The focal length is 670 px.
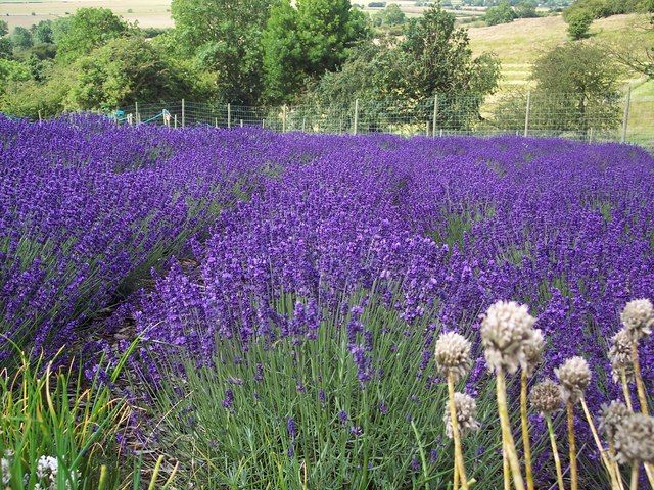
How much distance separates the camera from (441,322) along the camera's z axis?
84.0 inches

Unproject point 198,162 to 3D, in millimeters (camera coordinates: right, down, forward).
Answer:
(-1031, -662, 5352)

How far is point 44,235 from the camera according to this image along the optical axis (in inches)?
114

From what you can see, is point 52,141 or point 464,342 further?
point 52,141

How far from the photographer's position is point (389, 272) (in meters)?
2.33

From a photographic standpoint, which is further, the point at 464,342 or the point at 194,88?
the point at 194,88

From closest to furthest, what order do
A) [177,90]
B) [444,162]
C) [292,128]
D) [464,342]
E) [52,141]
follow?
[464,342]
[52,141]
[444,162]
[292,128]
[177,90]

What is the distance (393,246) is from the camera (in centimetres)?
255

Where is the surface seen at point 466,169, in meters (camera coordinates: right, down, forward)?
(1.27, -0.68, 6.05)

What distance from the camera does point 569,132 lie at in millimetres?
16188

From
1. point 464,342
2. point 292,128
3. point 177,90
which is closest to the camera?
point 464,342

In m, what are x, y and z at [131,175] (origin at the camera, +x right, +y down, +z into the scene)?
(-1.27, -0.46, 4.33)

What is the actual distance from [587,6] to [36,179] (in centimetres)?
6064

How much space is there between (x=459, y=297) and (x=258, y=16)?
35536 millimetres

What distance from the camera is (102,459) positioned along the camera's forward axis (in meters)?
1.83

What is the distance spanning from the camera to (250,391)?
2.04 metres

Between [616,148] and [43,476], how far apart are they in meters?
9.67

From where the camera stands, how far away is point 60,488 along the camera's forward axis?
1.14m

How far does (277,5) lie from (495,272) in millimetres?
35087

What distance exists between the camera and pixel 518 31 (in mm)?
59562

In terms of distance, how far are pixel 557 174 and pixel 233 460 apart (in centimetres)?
482

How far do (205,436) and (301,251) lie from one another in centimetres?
87
